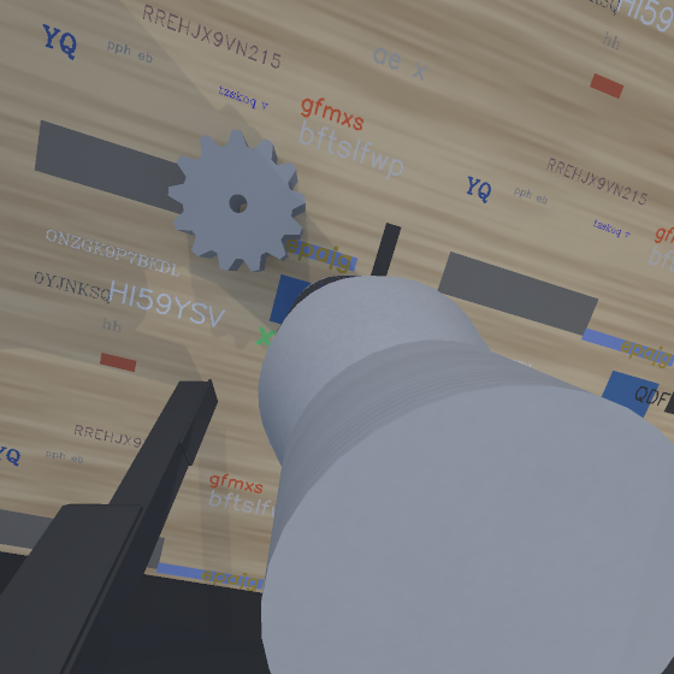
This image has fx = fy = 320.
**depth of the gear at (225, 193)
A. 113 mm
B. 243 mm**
A.

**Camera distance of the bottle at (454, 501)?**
19 mm

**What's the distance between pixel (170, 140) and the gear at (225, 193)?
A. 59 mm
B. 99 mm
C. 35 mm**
C.

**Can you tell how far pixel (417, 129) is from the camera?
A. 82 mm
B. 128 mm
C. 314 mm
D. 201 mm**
B.

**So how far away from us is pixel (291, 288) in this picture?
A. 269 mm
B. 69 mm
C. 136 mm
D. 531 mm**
C.

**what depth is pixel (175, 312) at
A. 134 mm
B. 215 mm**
A.

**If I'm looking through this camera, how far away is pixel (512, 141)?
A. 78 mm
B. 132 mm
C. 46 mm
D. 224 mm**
B.

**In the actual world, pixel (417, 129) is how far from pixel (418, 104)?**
9 mm

